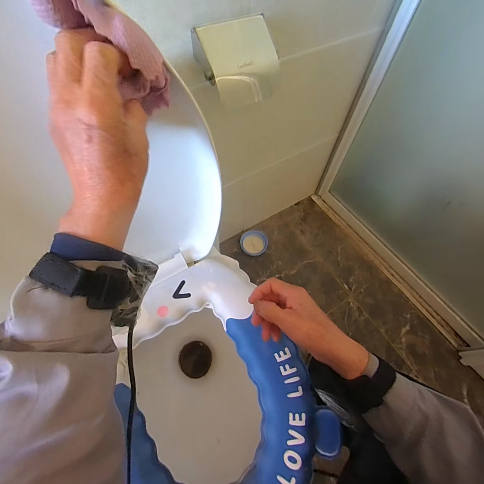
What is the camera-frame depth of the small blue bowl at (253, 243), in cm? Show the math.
Edge pixels: (239, 243), (268, 243)
True size parallel to the image plane ≈ 11.5 cm
Size in pixels = 268 - 239 = 29 px
Focal length ≈ 240 px
Depth = focal length · true size / size in pixels = 240 · 11.5 / 29 = 95.2 cm
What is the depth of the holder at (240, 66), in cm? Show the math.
Edge pixels: (228, 20), (246, 105)
True size parallel to the image plane ≈ 14.8 cm
Size in pixels = √((246 - 228)² + (105 - 20)²) = 87 px
Depth = focal length · true size / size in pixels = 240 · 14.8 / 87 = 40.8 cm
